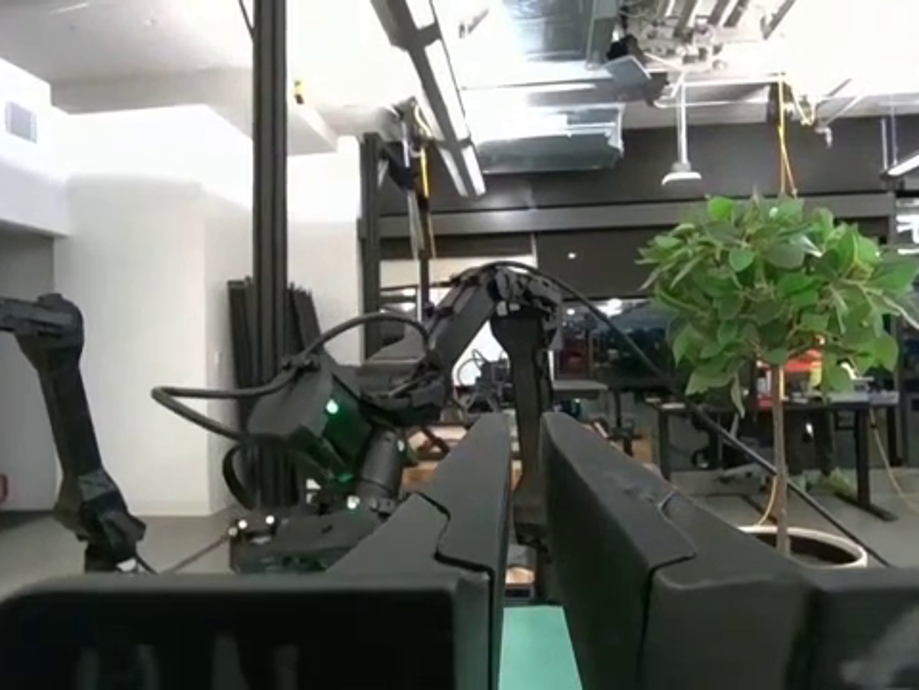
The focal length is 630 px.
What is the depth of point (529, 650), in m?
0.659
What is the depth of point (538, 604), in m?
0.774
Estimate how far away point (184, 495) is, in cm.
425.6
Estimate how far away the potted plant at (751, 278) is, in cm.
55.4
